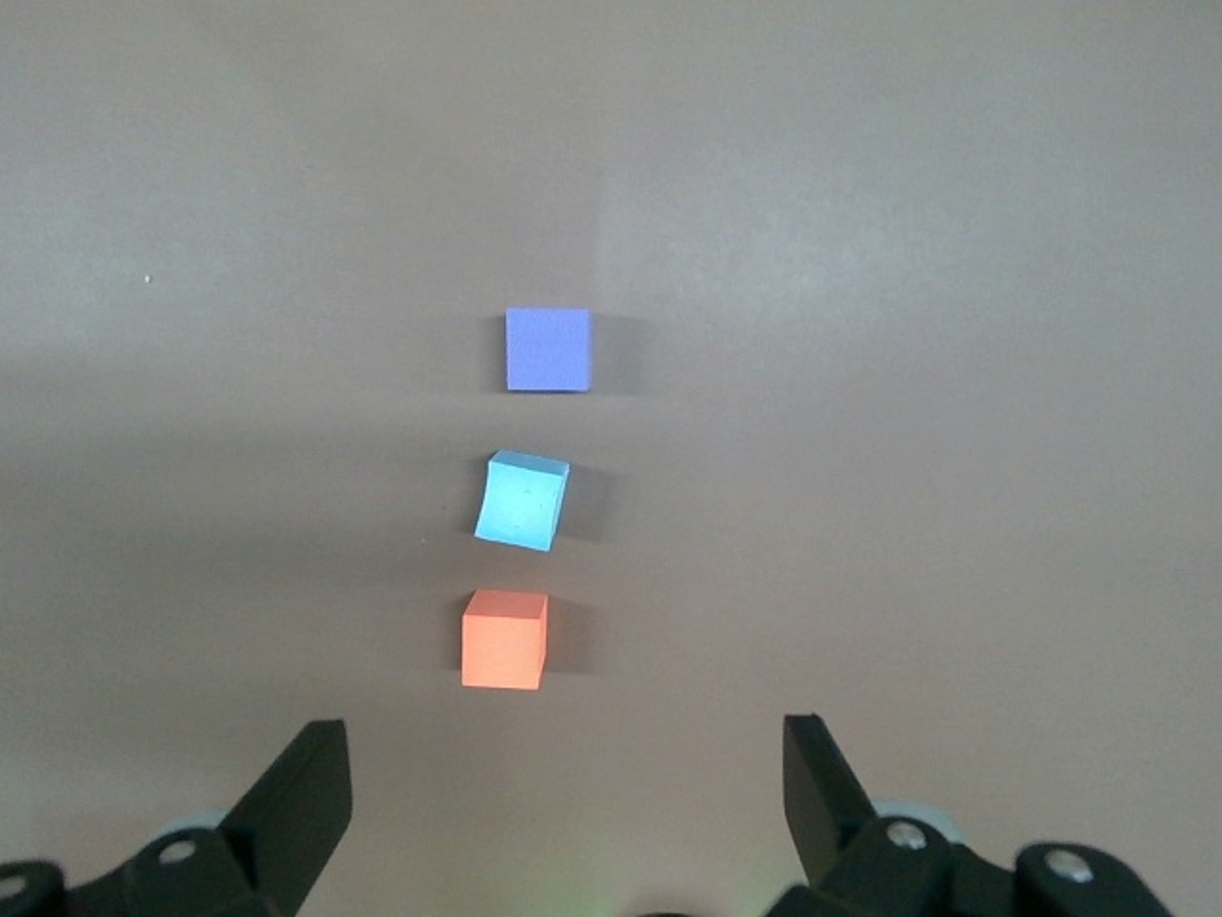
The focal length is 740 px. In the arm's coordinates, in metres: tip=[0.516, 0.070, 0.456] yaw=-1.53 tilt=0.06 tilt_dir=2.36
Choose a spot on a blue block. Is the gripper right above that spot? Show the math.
Blue block: pixel (524, 495)
Going straight down, the gripper lands at: (623, 445)
Error right in the picture: about -0.074 m
Error up in the picture: about -0.029 m
Picture right, in the arm's axes = (cos(yaw), sin(yaw)) = (cos(-1.53), sin(-1.53)) = (0.041, -0.999)
Picture up, in the arm's axes = (-sin(yaw), cos(yaw)) = (0.999, 0.041)
Move = error right * picture right + error up * picture up = -0.074 * (0.041, -0.999) + (-0.029) * (0.999, 0.041) = (-0.032, 0.073) m
Goal = tip + move = (0.516, 0.070) + (-0.032, 0.073) = (0.484, 0.143) m
Length of the move = sqrt((-0.032)^2 + 0.073^2) = 0.080 m
Lined up (within 0.02 m)? 0.080 >= 0.02, so no
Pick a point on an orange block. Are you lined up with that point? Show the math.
Orange block: pixel (503, 621)
Going straight down, the gripper lands at: (623, 445)
Error right in the picture: about -0.095 m
Error up in the picture: about -0.132 m
Picture right, in the arm's axes = (cos(yaw), sin(yaw)) = (cos(-1.53), sin(-1.53)) = (0.041, -0.999)
Picture up, in the arm's axes = (-sin(yaw), cos(yaw)) = (0.999, 0.041)
Move = error right * picture right + error up * picture up = -0.095 * (0.041, -0.999) + (-0.132) * (0.999, 0.041) = (-0.136, 0.089) m
Goal = tip + move = (0.516, 0.070) + (-0.136, 0.089) = (0.380, 0.159) m
Length of the move = sqrt((-0.136)^2 + 0.089^2) = 0.163 m
Lined up (within 0.02 m)? 0.163 >= 0.02, so no
